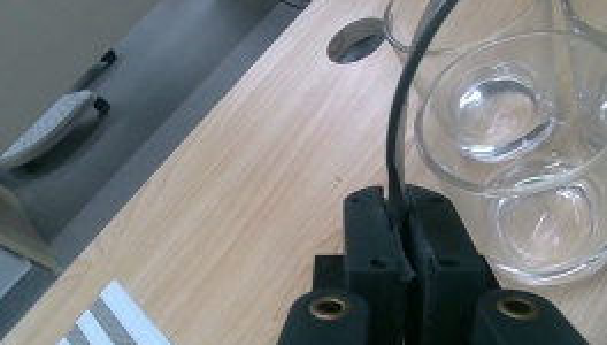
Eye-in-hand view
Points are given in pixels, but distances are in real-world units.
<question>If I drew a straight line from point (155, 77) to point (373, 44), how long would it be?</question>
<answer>~1.624 meters</answer>
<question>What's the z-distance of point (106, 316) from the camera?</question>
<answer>~0.334 meters</answer>
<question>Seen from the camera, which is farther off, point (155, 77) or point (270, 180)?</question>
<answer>Point (155, 77)</answer>
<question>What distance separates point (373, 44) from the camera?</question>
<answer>~0.371 meters</answer>
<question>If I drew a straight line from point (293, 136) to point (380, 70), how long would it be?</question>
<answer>~0.077 meters</answer>
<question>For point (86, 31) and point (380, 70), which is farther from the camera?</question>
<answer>Point (86, 31)</answer>
